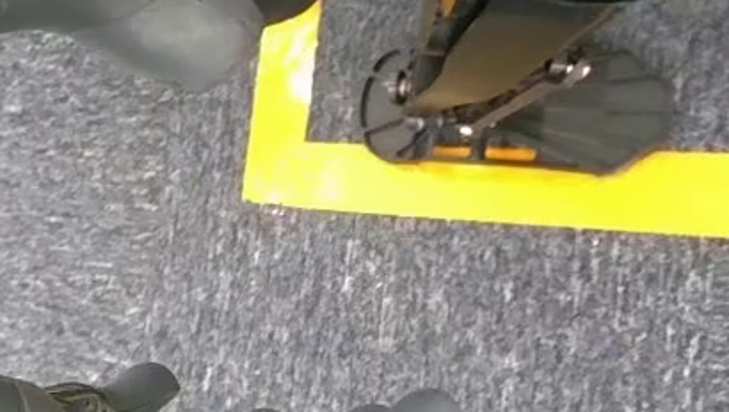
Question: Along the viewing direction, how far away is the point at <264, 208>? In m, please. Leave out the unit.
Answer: 0.868

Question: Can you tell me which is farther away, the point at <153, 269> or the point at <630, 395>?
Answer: point at <153, 269>

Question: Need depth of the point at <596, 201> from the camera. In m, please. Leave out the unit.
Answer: 0.737

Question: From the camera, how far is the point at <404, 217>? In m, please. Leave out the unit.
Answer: 0.803

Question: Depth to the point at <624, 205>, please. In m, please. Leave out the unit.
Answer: 0.728

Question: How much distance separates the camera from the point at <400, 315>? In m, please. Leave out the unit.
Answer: 0.791

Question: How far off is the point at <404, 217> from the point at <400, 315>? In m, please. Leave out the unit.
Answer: 0.100

